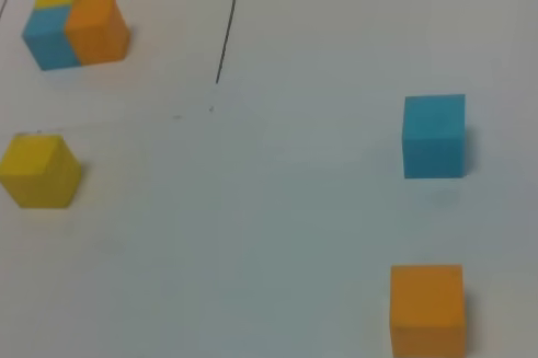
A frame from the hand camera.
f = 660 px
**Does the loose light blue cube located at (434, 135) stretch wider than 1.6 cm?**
Yes

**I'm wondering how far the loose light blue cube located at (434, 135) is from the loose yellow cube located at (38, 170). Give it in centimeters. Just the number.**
28.4

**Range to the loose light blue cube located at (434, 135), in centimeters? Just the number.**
43.4

